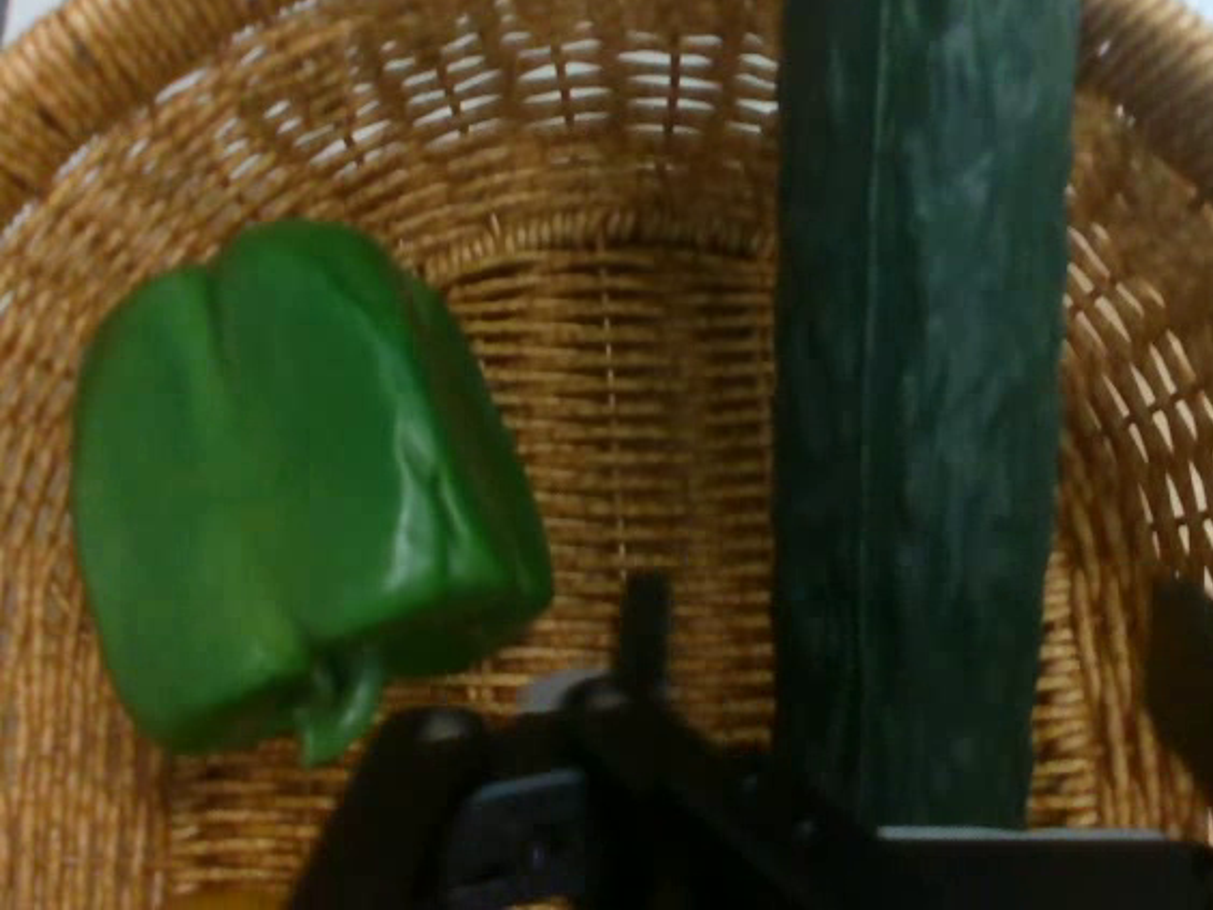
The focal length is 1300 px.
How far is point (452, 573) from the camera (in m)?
0.20
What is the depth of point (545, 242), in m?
0.27
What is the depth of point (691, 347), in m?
0.26
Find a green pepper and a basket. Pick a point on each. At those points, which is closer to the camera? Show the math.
Green pepper: at (289, 482), depth: about 19.8 cm
Basket: at (603, 91), depth: about 25.8 cm
Depths: 19.8 < 25.8
Closer: green pepper
